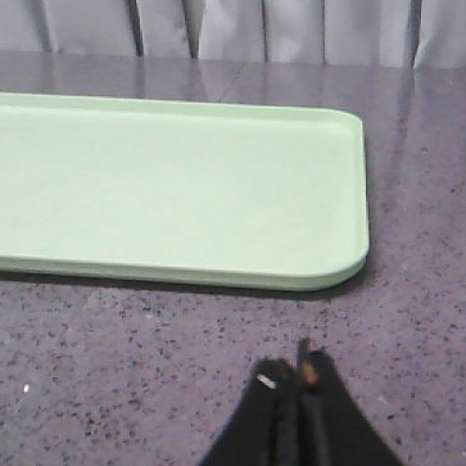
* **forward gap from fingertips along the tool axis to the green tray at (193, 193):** 11 inches
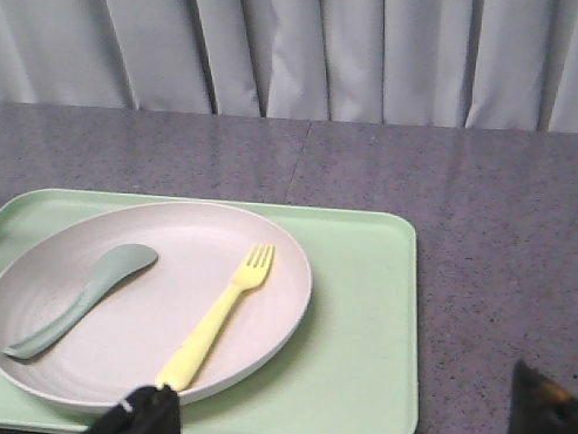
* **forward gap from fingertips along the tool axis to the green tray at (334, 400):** 9 inches
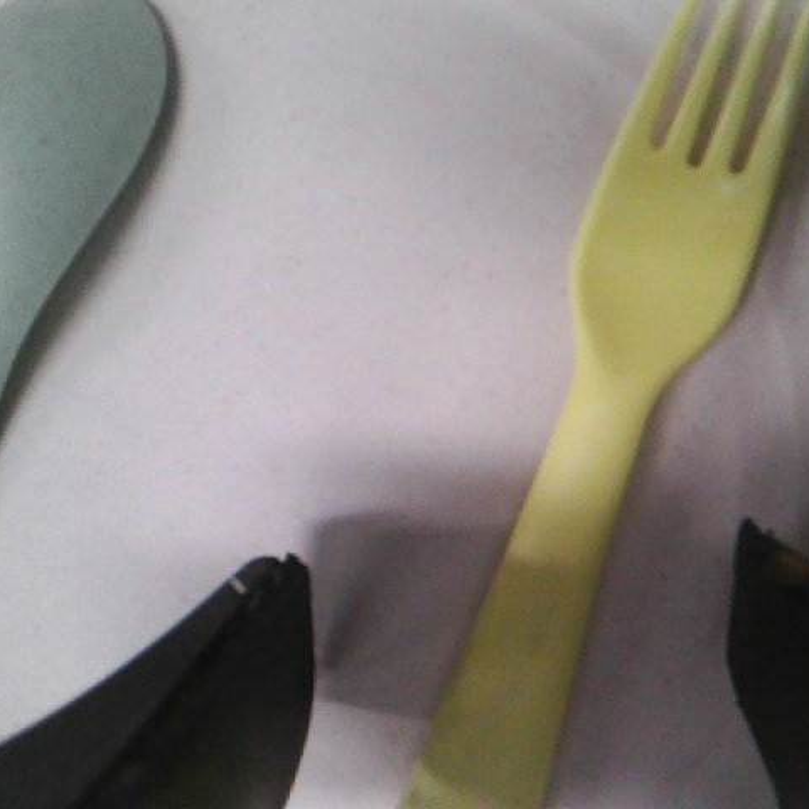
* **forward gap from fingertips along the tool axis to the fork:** 1 inch
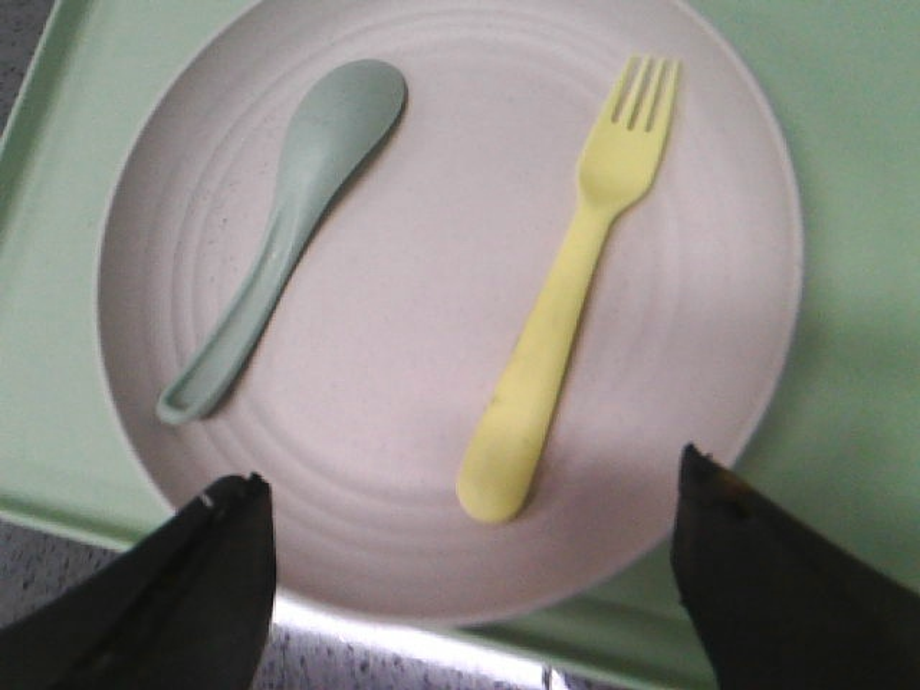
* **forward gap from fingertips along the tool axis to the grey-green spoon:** 7 inches
